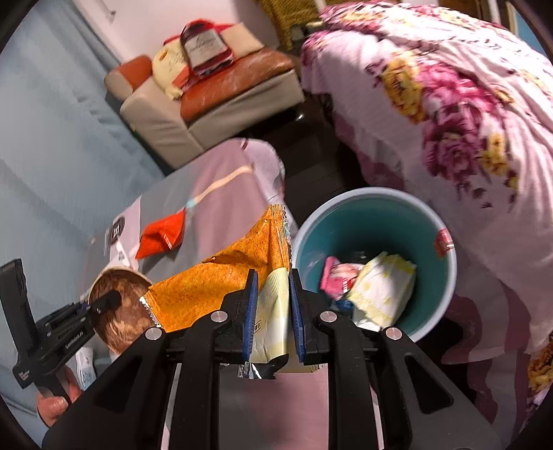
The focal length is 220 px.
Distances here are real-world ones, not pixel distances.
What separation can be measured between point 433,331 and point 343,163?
2.602 feet

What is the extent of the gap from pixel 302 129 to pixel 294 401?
1247 mm

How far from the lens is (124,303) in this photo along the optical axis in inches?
7.51

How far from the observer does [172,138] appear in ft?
3.251

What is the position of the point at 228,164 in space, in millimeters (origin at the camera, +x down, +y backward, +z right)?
(-108, -369, -86)

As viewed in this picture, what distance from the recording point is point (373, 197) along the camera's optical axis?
301 millimetres

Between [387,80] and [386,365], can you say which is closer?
[386,365]

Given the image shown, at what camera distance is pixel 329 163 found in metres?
0.975

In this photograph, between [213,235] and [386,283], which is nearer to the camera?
[213,235]

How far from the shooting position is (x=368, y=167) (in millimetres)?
542

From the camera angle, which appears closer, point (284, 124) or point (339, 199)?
point (339, 199)

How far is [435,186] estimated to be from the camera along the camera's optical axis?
288mm

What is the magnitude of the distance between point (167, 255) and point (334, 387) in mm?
335

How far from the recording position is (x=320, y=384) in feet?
0.532

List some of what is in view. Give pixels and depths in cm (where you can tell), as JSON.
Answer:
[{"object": "floral cover", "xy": [451, 120]}, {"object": "teal trash bin", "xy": [374, 221], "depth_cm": 33.5}, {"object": "cream packet", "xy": [381, 287], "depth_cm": 33.5}, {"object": "pink wrapper", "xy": [338, 275], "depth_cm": 35.5}]

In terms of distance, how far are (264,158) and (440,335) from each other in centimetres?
67.4

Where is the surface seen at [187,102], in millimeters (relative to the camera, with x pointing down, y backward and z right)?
(-681, -984, -495)

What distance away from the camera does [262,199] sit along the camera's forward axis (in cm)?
31.3
